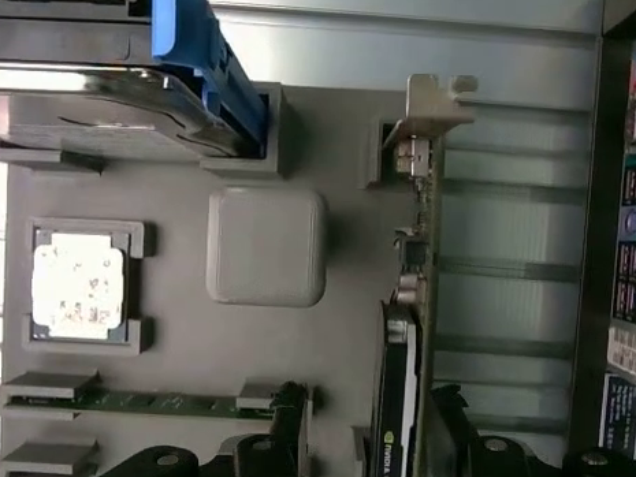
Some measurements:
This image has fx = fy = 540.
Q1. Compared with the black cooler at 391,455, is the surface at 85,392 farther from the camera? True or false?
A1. True

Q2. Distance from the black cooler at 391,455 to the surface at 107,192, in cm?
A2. 18.5 centimeters

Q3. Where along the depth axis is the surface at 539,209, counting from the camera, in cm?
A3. 27.0 centimeters

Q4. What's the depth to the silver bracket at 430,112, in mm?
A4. 149 millimeters

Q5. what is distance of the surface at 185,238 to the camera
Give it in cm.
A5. 27.2 centimeters

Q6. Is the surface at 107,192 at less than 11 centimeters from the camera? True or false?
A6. False

